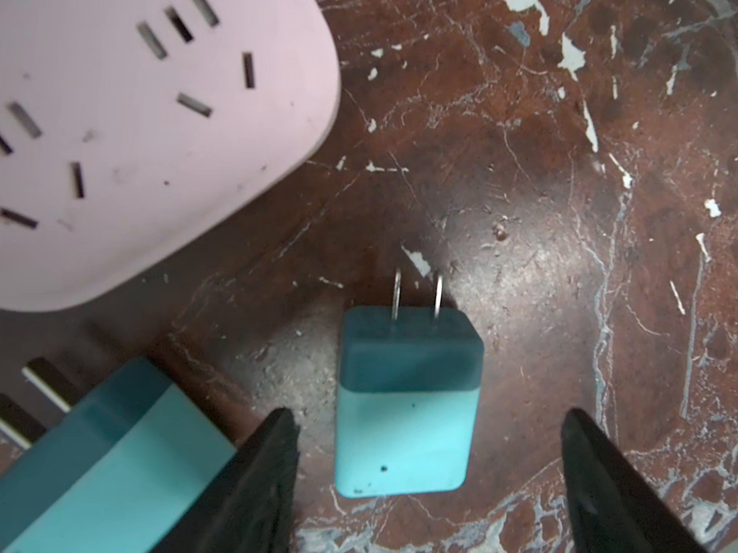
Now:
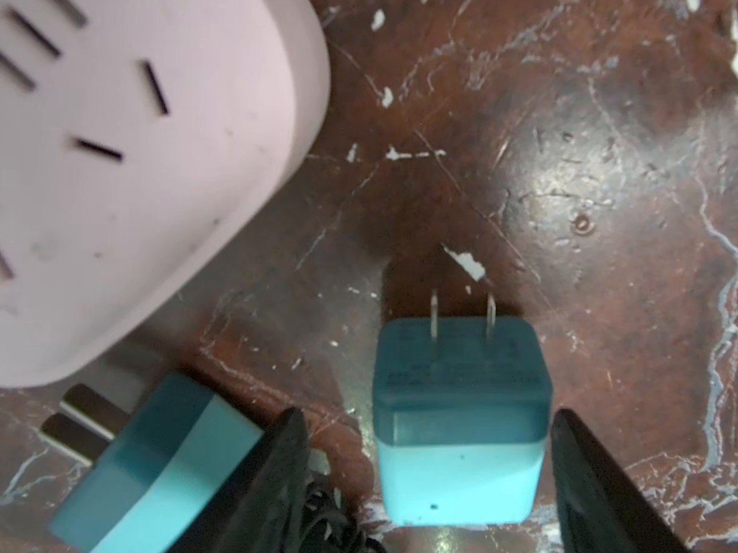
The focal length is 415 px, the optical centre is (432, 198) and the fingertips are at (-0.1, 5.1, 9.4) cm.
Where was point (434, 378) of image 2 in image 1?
[395, 334]
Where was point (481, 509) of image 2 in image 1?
[422, 471]
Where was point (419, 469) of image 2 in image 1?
[375, 421]
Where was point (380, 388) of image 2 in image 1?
[352, 341]
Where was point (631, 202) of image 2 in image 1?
[532, 220]
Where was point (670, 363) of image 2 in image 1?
[565, 360]
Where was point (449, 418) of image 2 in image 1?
[405, 366]
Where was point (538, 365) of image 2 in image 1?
[472, 331]
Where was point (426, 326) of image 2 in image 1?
[383, 309]
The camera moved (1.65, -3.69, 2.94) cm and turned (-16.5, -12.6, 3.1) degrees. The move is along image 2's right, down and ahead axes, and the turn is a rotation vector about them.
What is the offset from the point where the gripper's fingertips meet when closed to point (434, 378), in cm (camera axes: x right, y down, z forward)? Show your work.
In image 1: (395, 334)
Lens distortion: small
Corrected for the turn = (395, 334) rotated by (16.5, 12.6, -3.1) degrees = (491, 209)
Parallax in y = 209 - 378 = -169 px
Pixels from centre = 209 - 198 = 11 px
Depth = (focal length * move down - pixels from centre * move ahead) / parallax = (415 * (-3.69) - 11 * 2.94) / (-169) = (-1531.35 - 32.34) / (-169) = -1563.69 / (-169) = 9.3 cm
Right of the camera ~ 0.0 cm
Down from the camera ~ 3.7 cm
From the fingertips = (right, down, depth) - fingertips = (0.0, 3.7, 9.3) - (-0.1, 5.1, 9.4) = (0.1, -1.4, -0.1) cm
Between the fingers? maybe
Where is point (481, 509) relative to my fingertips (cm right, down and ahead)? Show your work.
In image 1: (422, 471)
Lens distortion: small
Corrected for the turn = (422, 471) rotated by (16.5, 12.6, -3.1) degrees = (521, 325)
Parallax in y = 325 - 509 = -184 px
Pixels from centre = 325 - 198 = 127 px
Depth = (focal length * move down - pixels from centre * move ahead) / parallax = (415 * (-3.69) - 127 * 2.94) / (-184) = (-1531.35 - 373.38) / (-184) = -1904.73 / (-184) = 10.4 cm
Right of the camera ~ 1.2 cm
Down from the camera ~ 7.3 cm
From the fingertips = (right, down, depth) - fingertips = (1.2, 7.3, 10.4) - (-0.1, 5.1, 9.4) = (1.3, 2.2, 1.0) cm
Between the fingers? no
